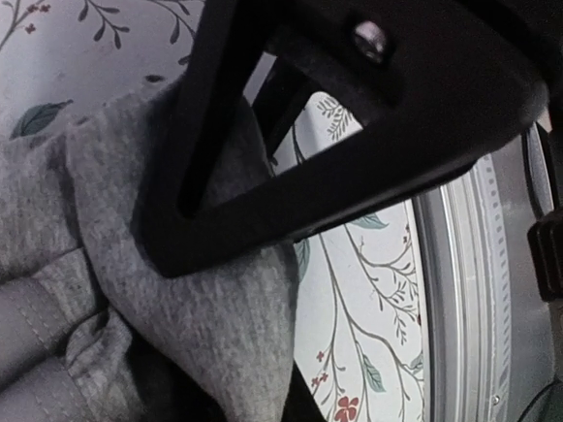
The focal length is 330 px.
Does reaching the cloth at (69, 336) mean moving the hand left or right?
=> For alignment with the cloth at (69, 336), the direction of travel is left.
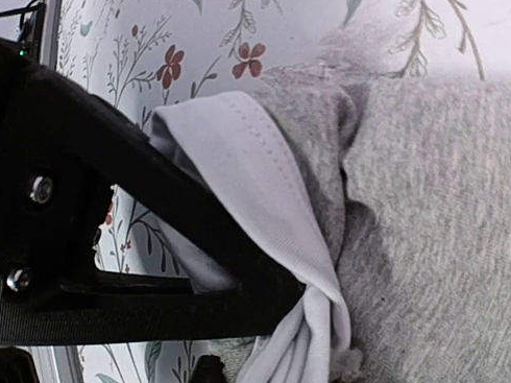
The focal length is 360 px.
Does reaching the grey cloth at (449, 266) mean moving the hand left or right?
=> For alignment with the grey cloth at (449, 266), the direction of travel is right.
